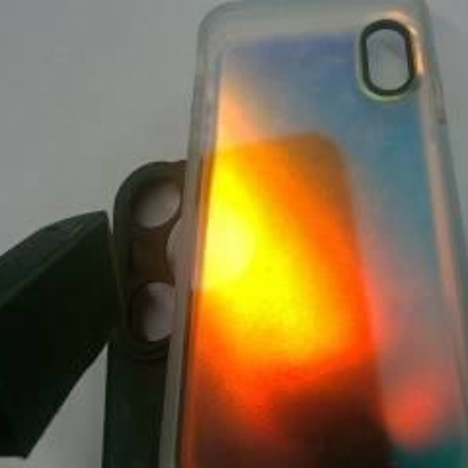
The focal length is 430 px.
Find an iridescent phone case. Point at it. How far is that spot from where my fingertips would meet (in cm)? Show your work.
Where the fingertips would meet: at (329, 258), depth ≈ 11.2 cm
Iridescent phone case: at (322, 293), depth ≈ 11.7 cm
Ahead = object depth − fingertip depth = 11.7 − 11.2 = 0.5 cm
Right of the fingertips ≈ -0.1 cm
Down from the fingertips ≈ 1.0 cm
Distance = √(ahead² + right² + down²) = √(0.5² + (-0.1)² + 1.0²) = 1.1 cm
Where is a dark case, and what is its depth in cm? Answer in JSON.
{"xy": [139, 322], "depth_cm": 12.6}
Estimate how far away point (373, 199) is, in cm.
12.4
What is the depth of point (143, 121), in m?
0.167
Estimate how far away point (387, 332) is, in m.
0.111
